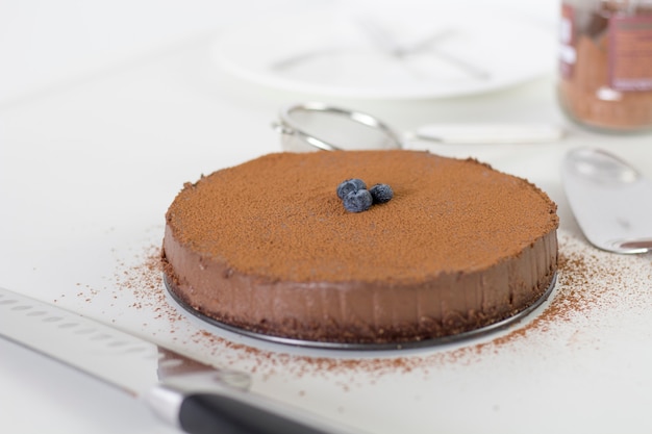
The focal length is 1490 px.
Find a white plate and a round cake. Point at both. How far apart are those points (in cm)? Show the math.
White plate: pixel (382, 72), depth ≈ 123.5 cm
Round cake: pixel (362, 256), depth ≈ 75.2 cm
Difference in the image plane ≈ 14.3 cm
Depth difference = 123.5 - 75.2 = 48.3 cm
Total distance = sqrt(difference in the image plane^2 + depth difference^2) = sqrt(14.3^2 + 48.3^2) = 50.4 cm
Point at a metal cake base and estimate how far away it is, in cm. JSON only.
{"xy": [367, 345], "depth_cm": 73.8}
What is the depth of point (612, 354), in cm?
74.8
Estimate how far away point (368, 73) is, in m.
1.234
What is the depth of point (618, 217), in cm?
89.0
